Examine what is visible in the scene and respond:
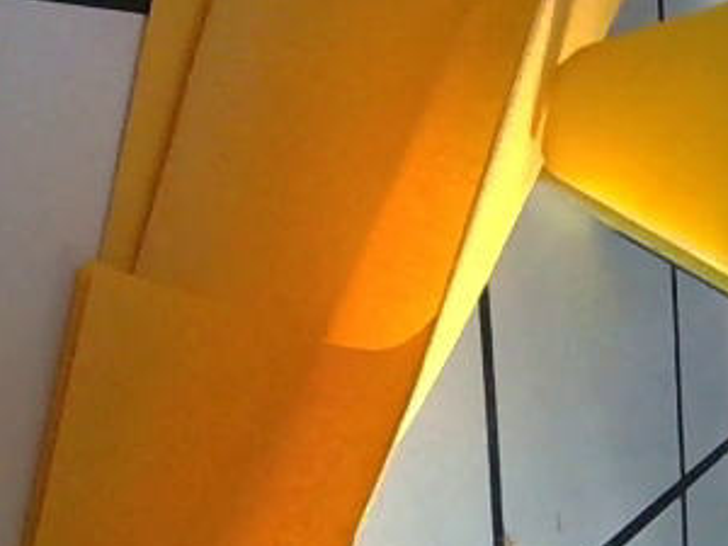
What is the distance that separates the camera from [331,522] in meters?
0.102

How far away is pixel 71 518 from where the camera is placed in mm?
88

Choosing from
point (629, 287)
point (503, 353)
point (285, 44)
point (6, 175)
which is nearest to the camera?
point (6, 175)

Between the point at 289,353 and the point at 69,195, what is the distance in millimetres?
28

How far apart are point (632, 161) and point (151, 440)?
0.204ft

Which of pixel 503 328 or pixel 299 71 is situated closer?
pixel 299 71

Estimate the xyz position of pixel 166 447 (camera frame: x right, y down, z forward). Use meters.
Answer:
(-0.020, 0.017, 0.093)

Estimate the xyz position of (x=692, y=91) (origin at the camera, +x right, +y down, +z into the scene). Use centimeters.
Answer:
(3.5, -2.0, 10.8)

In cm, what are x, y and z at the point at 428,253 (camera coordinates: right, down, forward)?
(0.8, -0.2, 12.0)

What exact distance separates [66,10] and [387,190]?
4.3cm

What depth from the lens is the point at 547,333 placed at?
0.183 m

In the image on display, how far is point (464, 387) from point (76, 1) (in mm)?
90

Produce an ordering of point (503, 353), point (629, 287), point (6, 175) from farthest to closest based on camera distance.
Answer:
point (629, 287), point (503, 353), point (6, 175)

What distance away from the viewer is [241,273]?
10.4cm

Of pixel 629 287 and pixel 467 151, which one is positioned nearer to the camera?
pixel 467 151

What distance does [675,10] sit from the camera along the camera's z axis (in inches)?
9.82

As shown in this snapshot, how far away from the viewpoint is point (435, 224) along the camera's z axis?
0.121m

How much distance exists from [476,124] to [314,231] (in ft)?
0.094

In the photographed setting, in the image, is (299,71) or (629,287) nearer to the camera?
(299,71)

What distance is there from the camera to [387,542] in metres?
0.137

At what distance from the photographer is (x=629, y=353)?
0.717 feet

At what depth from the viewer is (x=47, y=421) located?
0.088 m
